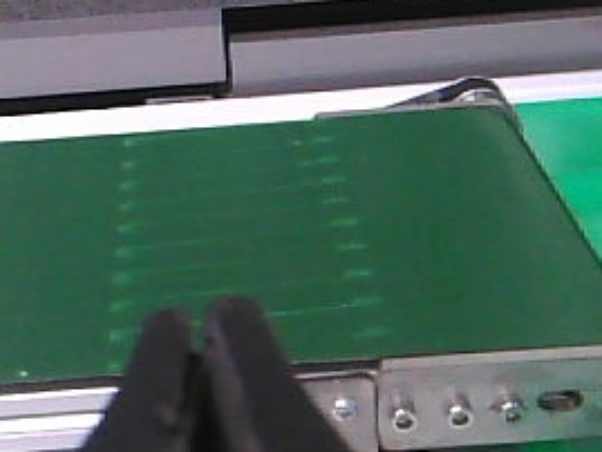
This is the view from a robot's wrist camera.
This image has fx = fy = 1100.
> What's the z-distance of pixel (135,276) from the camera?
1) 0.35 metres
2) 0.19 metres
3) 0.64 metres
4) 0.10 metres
1
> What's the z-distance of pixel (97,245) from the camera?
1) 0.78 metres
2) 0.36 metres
2
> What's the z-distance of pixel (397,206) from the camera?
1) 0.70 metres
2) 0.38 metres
2
